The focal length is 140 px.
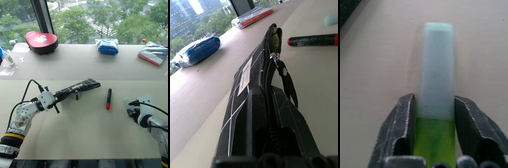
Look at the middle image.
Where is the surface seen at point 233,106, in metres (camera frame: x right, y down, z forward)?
(-0.022, 0.023, 0.143)

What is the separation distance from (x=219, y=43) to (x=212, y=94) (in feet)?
0.940

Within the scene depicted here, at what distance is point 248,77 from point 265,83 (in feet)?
0.151

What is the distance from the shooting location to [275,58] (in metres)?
0.111

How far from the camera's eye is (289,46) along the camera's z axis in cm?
28.5

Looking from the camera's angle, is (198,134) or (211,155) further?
(198,134)

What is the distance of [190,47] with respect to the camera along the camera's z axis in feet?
1.472

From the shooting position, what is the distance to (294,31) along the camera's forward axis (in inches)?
13.16

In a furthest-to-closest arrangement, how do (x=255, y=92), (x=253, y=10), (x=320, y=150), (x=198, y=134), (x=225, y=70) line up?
(x=253, y=10), (x=225, y=70), (x=198, y=134), (x=320, y=150), (x=255, y=92)

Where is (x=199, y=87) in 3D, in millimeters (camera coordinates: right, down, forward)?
(-124, 7, 315)

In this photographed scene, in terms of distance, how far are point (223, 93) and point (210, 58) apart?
0.240 m

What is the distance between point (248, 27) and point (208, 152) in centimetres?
50.3

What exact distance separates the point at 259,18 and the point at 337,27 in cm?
37.5

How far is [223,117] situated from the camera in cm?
20.1

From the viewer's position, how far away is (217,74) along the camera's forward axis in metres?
0.325

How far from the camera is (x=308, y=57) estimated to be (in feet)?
0.755

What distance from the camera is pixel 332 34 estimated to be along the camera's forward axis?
219mm

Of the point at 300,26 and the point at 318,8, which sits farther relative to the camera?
the point at 318,8

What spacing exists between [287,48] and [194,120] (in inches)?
8.72

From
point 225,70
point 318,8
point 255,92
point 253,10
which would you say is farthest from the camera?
point 253,10

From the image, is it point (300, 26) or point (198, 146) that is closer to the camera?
point (198, 146)

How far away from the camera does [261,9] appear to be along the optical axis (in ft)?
2.026

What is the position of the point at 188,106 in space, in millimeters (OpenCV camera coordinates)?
(-126, 45, 266)
